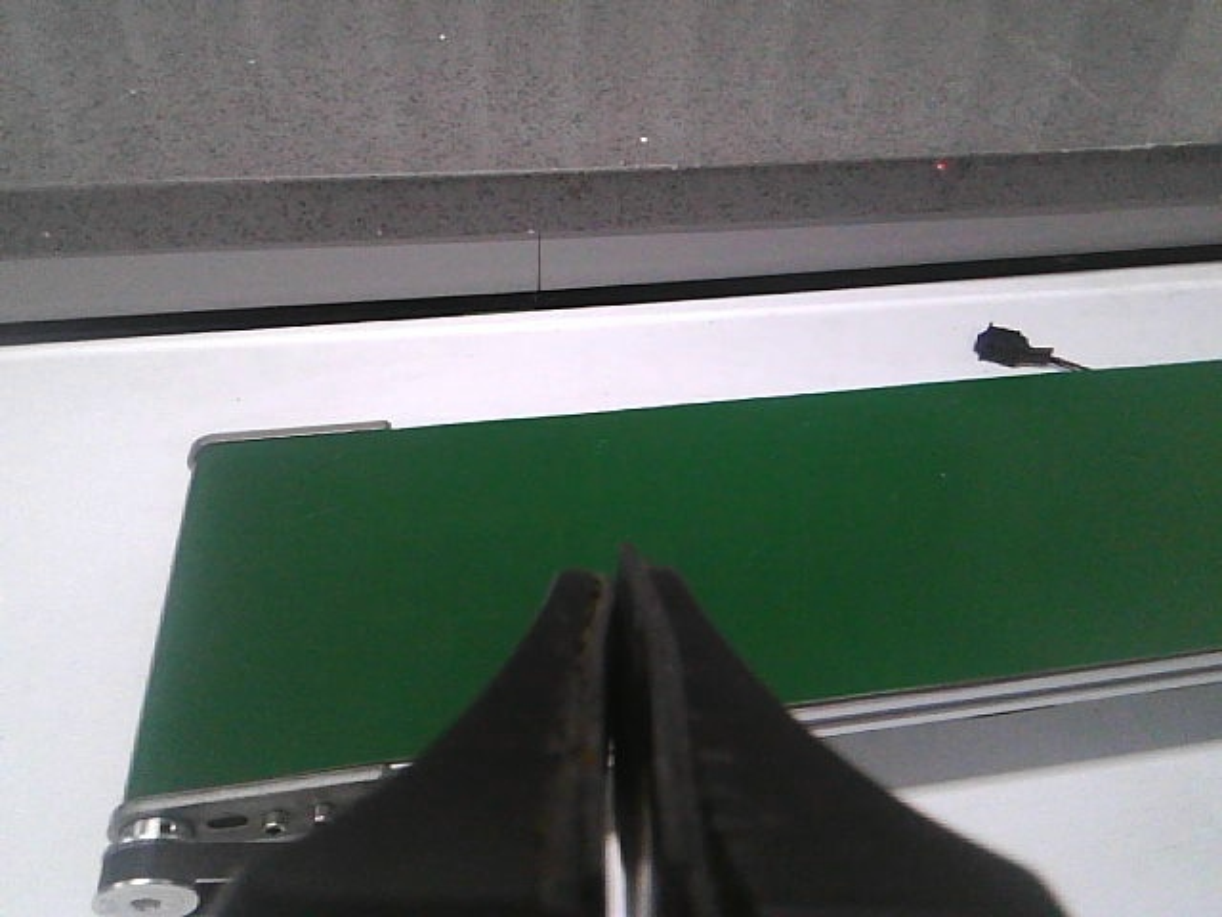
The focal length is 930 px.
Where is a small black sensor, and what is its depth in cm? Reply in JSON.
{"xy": [1003, 344], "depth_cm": 56.0}
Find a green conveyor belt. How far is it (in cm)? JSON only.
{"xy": [764, 518], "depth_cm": 36.8}
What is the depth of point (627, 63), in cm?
62.3
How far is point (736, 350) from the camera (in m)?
0.558
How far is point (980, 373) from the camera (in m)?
0.550
